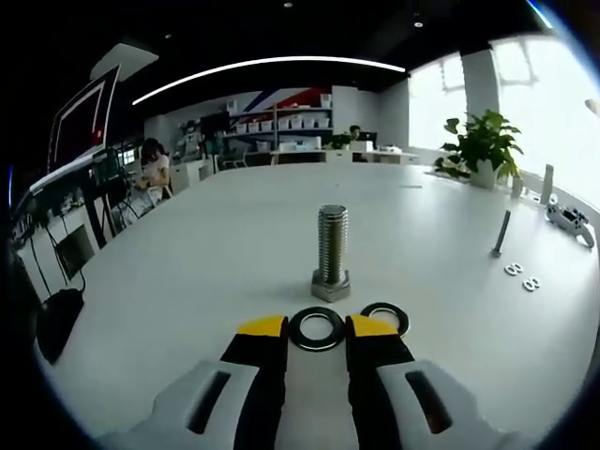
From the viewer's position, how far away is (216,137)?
397.2 cm

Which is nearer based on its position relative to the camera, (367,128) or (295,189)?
(295,189)

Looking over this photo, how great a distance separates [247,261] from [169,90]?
20.333 ft

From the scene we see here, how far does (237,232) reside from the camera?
255 millimetres

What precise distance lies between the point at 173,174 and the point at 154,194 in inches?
71.63

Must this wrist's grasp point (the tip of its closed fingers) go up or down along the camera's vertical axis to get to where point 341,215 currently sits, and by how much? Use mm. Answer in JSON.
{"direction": "up", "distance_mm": 59}

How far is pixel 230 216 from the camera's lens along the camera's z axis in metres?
0.32

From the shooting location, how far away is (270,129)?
533.2cm

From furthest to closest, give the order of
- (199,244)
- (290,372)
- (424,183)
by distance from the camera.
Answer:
(424,183)
(199,244)
(290,372)

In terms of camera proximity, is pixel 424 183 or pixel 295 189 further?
pixel 424 183

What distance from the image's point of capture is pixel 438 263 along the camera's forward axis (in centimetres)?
17.4

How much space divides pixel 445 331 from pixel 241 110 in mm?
6503

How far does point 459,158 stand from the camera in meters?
0.57

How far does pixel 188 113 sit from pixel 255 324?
6.90 meters

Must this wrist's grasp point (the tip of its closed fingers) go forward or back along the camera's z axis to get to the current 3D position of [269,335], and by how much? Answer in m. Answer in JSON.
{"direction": "back", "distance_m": 0.038}

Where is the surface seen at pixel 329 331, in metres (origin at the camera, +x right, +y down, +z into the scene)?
(0.011, 0.066, 0.115)

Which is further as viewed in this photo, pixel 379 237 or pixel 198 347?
pixel 379 237

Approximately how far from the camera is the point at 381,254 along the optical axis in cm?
19.9

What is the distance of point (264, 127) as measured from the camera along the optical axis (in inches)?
208.29

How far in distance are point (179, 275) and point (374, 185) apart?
49.4 centimetres

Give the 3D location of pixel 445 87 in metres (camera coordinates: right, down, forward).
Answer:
(2.397, -2.527, 2.234)

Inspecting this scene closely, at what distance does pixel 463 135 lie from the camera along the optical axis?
612 millimetres

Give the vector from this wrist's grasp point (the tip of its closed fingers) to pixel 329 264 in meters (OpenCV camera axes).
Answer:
(0.014, -0.026, 0.007)

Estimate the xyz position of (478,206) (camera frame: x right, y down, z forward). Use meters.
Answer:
(0.413, -0.055, 0.359)

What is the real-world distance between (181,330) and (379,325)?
0.431ft

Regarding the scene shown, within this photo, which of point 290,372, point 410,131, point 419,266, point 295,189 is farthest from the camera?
point 410,131

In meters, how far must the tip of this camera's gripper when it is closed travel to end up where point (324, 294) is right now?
0.02
